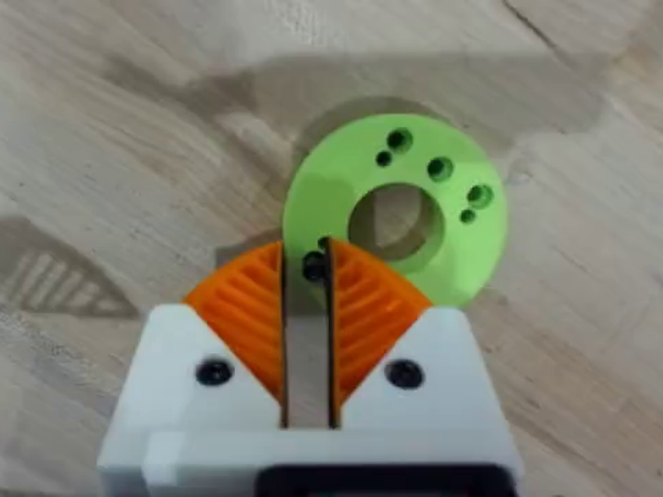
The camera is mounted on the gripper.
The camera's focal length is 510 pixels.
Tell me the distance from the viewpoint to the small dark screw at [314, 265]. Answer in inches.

The small dark screw at [314, 265] sits about 7.9 inches away.

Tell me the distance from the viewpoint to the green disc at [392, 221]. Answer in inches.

The green disc at [392, 221] sits about 8.7 inches away.

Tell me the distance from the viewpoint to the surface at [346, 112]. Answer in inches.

The surface at [346, 112] sits about 8.2 inches away.

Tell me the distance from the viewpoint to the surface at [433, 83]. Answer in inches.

The surface at [433, 83] sits about 8.2 inches away.

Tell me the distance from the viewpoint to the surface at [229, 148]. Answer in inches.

The surface at [229, 148] sits about 8.2 inches away.

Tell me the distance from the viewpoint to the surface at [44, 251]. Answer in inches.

The surface at [44, 251] sits about 8.4 inches away.

